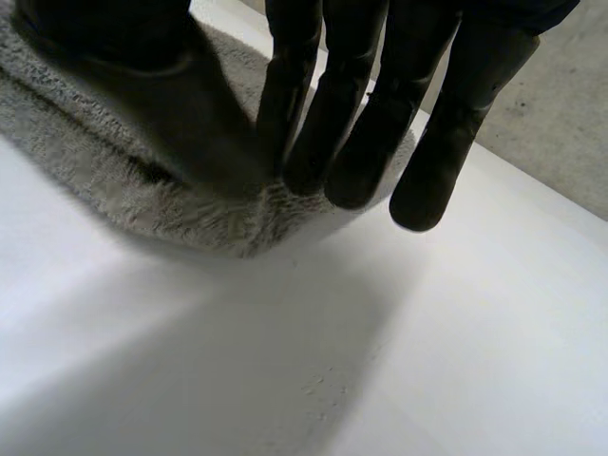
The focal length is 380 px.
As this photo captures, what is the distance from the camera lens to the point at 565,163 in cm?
52.9

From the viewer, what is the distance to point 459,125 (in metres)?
0.110

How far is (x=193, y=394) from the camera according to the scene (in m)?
0.102

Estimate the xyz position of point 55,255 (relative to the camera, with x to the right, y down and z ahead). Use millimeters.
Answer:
(-78, 10, 118)

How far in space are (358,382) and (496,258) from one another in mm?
171

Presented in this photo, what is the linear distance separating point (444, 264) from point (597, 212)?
0.454 metres

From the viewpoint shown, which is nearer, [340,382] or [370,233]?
[340,382]

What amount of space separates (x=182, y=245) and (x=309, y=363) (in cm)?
6.5

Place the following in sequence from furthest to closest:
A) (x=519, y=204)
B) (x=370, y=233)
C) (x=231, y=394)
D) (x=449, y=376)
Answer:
(x=519, y=204), (x=370, y=233), (x=449, y=376), (x=231, y=394)

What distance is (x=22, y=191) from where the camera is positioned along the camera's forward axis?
0.133 meters

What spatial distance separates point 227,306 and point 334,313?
0.147 ft

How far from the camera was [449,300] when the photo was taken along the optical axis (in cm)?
19.1

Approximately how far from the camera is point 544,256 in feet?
0.964

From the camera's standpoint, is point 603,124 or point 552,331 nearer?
point 552,331

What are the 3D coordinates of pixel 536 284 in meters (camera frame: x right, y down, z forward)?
(0.156, 0.040, 0.246)

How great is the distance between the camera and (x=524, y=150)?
553 millimetres

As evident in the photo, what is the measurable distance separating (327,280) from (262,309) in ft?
0.122

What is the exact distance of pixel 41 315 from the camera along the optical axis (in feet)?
0.336

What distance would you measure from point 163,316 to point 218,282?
24 mm

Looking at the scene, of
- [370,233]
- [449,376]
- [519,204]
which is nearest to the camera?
[449,376]

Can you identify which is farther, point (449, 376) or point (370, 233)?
point (370, 233)

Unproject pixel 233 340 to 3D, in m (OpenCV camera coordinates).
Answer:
(-0.022, 0.037, 0.120)

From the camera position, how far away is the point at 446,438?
0.409 ft
